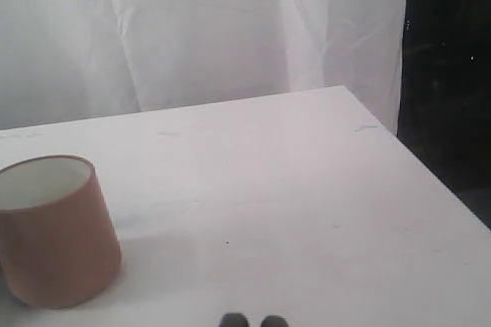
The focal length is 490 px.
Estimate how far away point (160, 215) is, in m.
0.51
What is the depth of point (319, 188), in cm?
52.8
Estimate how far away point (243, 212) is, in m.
0.50
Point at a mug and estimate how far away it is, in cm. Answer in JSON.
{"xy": [43, 211], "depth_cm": 34.9}
